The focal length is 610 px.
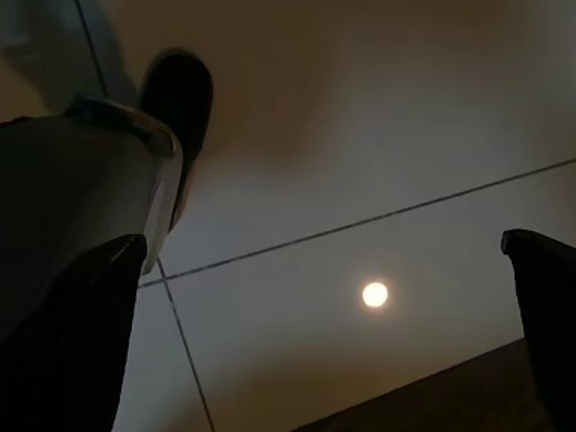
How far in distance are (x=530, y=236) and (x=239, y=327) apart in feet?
1.94

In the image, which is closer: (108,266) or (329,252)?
(108,266)

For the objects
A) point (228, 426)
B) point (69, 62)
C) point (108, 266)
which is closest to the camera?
point (108, 266)

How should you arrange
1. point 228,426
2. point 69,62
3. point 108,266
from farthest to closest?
1. point 228,426
2. point 69,62
3. point 108,266

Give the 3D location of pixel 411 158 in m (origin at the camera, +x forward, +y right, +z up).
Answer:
(0.659, 0.135, 0.064)

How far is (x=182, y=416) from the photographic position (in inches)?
27.27

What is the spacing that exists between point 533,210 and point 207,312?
38.3cm

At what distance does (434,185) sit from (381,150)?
0.07 meters

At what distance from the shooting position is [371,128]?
64.4 centimetres

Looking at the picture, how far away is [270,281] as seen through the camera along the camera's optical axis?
66.9 cm

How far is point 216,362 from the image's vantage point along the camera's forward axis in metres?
0.68

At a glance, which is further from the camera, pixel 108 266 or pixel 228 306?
pixel 228 306

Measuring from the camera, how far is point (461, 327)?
0.71m

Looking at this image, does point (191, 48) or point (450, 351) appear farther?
point (450, 351)

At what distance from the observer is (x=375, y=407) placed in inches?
28.69

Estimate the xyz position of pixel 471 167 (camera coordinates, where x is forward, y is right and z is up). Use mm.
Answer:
(672, 204, 55)

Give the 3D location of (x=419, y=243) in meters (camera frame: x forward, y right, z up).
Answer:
(0.684, 0.147, -0.029)

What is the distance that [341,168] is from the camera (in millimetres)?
650

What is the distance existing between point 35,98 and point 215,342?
1.043 feet

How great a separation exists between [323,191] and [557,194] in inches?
10.74

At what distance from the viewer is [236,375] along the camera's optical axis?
68.9 centimetres

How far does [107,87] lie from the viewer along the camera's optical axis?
58.5 cm

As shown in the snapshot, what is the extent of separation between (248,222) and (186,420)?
0.776 feet
